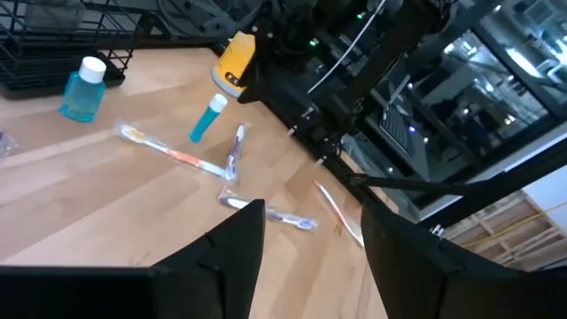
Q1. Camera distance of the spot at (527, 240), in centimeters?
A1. 298.3 cm

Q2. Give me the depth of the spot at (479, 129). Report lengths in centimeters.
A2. 323.4 cm

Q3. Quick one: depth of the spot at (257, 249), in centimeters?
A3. 9.1 cm

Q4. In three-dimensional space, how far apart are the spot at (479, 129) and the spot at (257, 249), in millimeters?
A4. 3865 mm

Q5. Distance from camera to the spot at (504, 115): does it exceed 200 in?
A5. No

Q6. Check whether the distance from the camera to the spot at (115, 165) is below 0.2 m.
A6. No

